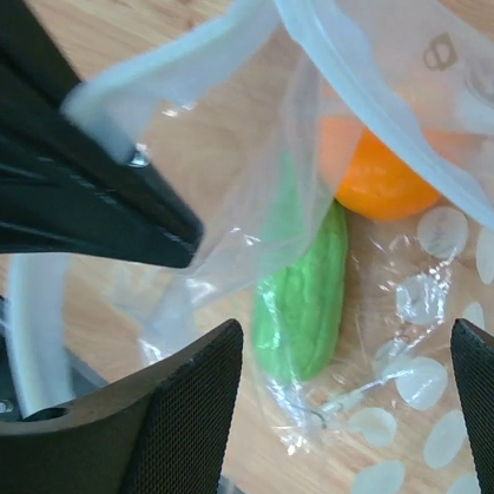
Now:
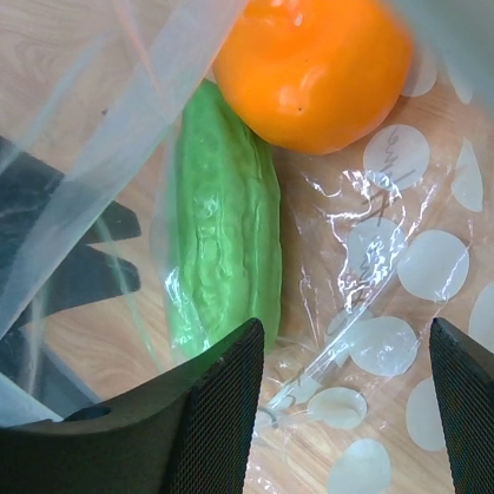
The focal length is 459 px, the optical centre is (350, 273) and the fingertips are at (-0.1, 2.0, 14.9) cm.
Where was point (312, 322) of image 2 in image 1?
[363, 349]
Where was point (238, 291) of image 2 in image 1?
[312, 316]
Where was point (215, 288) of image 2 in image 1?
[295, 310]
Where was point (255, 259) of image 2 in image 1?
[327, 293]
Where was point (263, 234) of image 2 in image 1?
[335, 274]
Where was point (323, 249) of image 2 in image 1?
[379, 294]
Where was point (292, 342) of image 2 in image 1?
[345, 362]
